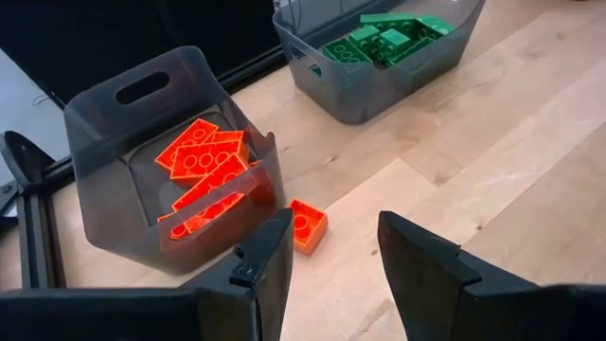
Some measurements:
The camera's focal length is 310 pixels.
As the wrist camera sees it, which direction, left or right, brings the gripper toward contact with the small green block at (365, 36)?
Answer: Right
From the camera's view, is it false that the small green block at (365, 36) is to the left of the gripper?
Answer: Yes
